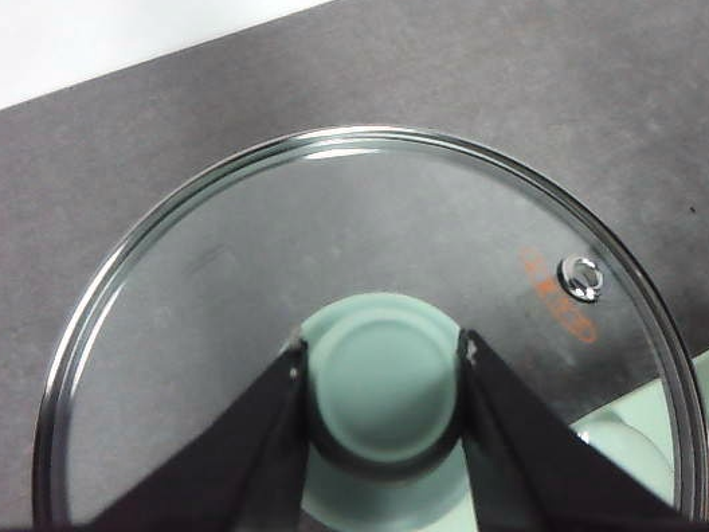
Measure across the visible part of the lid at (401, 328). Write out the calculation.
True size ~ 15.2 cm
Edges: (67, 328), (673, 328)
Size in the image = 673 - 67 = 606 px
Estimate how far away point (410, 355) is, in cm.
10.8
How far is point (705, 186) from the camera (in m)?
0.446
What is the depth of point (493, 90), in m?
0.483
